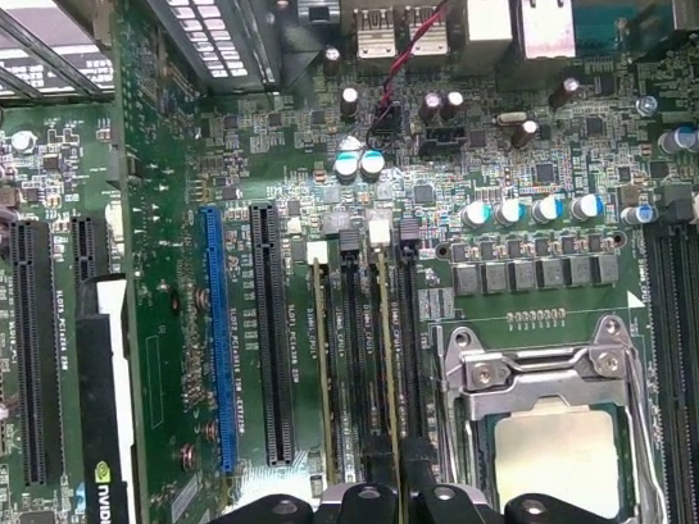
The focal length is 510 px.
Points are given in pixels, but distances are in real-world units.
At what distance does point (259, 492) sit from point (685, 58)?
0.746ft

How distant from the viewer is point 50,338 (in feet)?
0.590

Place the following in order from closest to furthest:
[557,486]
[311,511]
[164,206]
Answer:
[311,511] → [164,206] → [557,486]

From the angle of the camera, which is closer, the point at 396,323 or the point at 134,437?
the point at 134,437

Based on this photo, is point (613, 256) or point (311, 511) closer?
point (311, 511)

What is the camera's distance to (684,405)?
181 mm

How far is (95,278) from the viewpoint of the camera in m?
0.123

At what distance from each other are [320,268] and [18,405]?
0.376 ft

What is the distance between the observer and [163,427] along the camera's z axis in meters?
0.123

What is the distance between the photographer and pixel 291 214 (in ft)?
0.602

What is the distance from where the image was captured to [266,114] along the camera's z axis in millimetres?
186

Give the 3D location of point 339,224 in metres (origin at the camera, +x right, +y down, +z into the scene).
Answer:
(-0.004, -0.013, 0.177)

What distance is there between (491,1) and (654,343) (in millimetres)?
135

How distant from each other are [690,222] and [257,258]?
15.2 cm

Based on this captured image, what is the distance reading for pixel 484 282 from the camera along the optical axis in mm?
180

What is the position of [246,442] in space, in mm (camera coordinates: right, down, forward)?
(-36, 64, 181)

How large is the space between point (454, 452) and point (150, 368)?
0.367 ft

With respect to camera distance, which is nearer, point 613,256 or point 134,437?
point 134,437

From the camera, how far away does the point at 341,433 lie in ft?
0.587

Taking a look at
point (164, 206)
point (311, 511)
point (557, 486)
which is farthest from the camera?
point (557, 486)

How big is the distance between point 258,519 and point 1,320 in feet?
0.440

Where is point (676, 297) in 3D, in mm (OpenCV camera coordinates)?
(121, 13, 182)

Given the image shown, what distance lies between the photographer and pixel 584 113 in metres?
0.187
